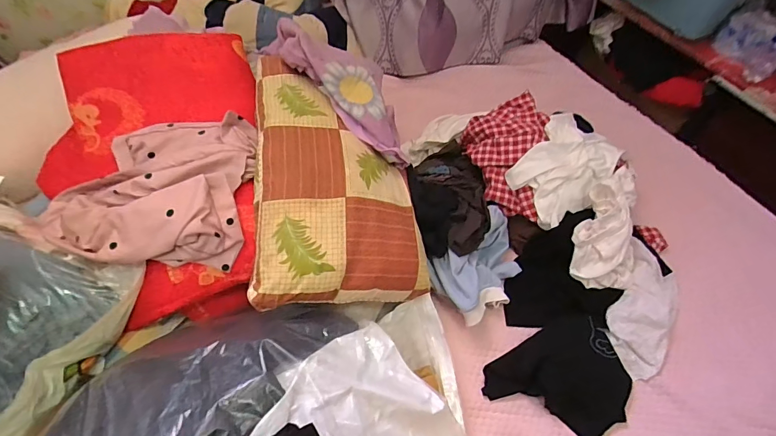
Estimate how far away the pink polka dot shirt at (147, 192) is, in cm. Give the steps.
Opposite edges: (37, 218), (239, 219)
True size ≈ 39.0 cm
Apparent size = √((239 − 37)² + (219 − 218)²) = 202 px
Focal length ≈ 400 px
Distance from the camera = focal length × true size / apparent size = 400 × 39.0 / 202 = 77.2 cm
